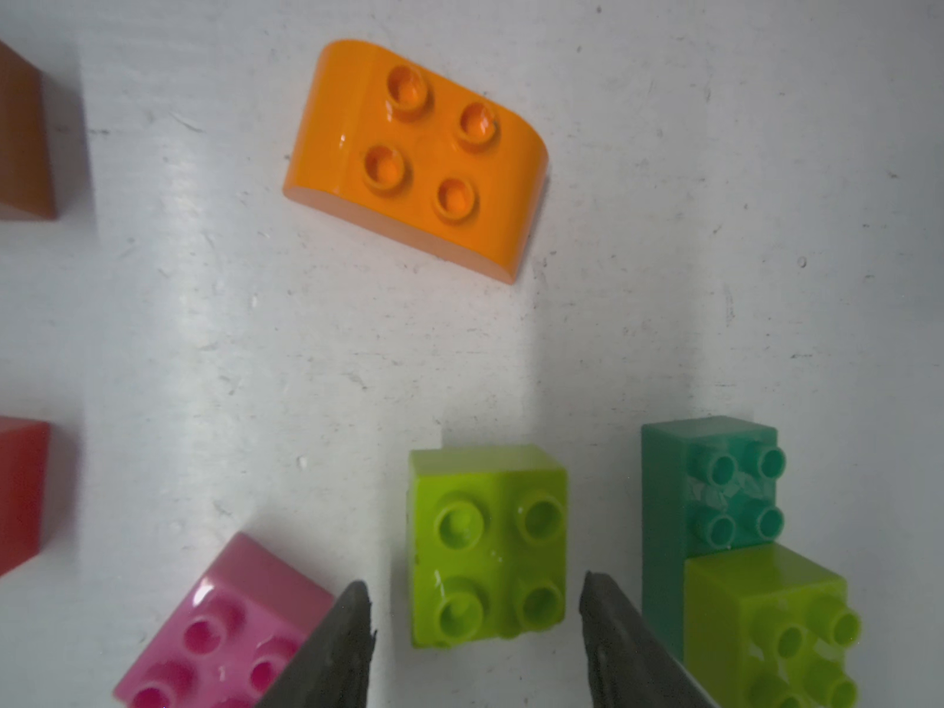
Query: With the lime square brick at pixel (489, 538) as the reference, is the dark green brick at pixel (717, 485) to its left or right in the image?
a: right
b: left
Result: a
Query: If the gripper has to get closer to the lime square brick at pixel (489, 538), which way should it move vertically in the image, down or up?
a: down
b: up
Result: b
